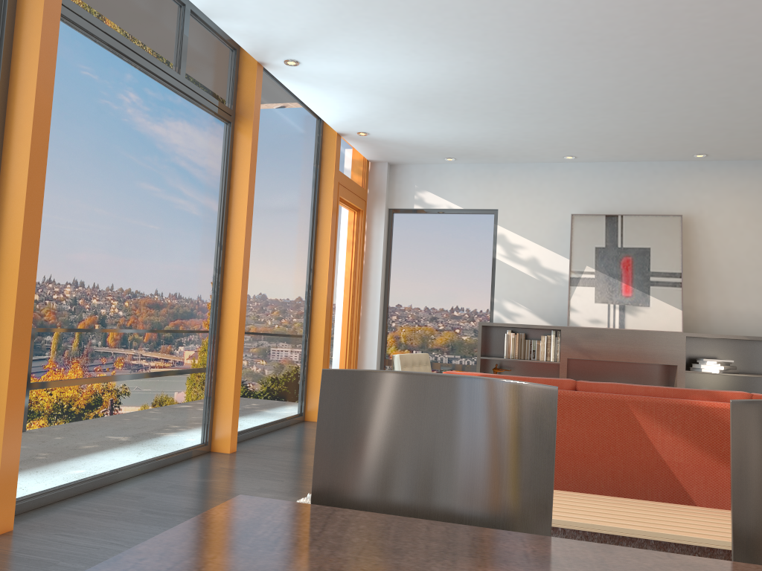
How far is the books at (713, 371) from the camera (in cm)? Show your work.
Edge pixels: (690, 369), (735, 369)
Real span ~ 47.5 cm
Span in pixels = 735 - 690 = 45 px
Focal length ~ 660 px
Depth = focal length * real span / span in pixels = 660 * 47.5 / 45 = 696.7 cm
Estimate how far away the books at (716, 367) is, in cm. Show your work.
Edge pixels: (691, 365), (736, 368)
Real span ~ 46.9 cm
Span in pixels = sqrt((736 - 691)**2 + (368 - 365)**2) = 45 px
Depth = focal length * real span / span in pixels = 660 * 46.9 / 45 = 687.9 cm
